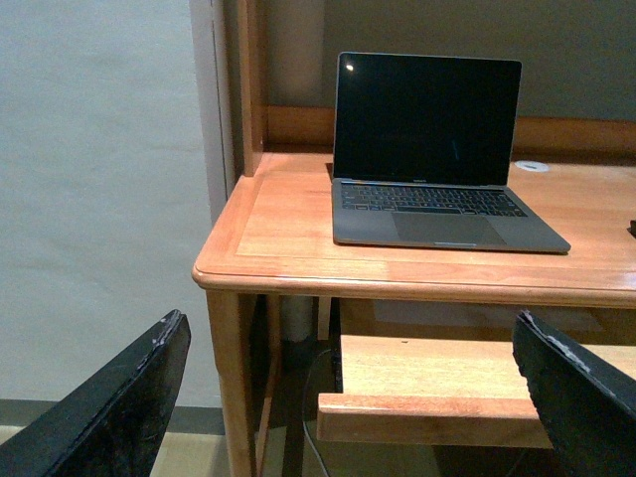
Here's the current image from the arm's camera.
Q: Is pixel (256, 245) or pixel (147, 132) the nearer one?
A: Looking at pixel (256, 245) and pixel (147, 132), what sits nearer the lens is pixel (256, 245).
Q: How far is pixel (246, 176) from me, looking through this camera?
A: Measured from the camera, pixel (246, 176) is 0.65m away.
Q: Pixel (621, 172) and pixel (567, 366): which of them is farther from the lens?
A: Comparing how far pixel (621, 172) and pixel (567, 366) are from the camera, the farther is pixel (621, 172).
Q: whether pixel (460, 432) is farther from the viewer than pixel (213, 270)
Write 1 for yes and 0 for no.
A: 0
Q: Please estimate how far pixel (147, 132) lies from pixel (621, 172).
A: Pixel (147, 132) and pixel (621, 172) sit about 0.85m from each other.
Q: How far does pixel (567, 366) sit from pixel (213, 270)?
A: The distance separating pixel (213, 270) and pixel (567, 366) is roughly 0.37m.
